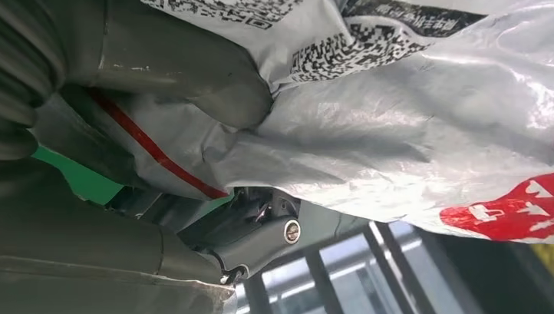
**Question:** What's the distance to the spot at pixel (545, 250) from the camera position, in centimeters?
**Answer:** 27.0 cm

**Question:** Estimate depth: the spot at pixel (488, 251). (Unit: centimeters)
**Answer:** 27.6 cm

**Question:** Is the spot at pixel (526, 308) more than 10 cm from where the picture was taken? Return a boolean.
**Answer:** true

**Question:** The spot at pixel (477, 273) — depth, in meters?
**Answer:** 0.269 m

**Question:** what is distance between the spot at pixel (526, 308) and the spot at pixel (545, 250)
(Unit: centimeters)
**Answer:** 5.2 cm

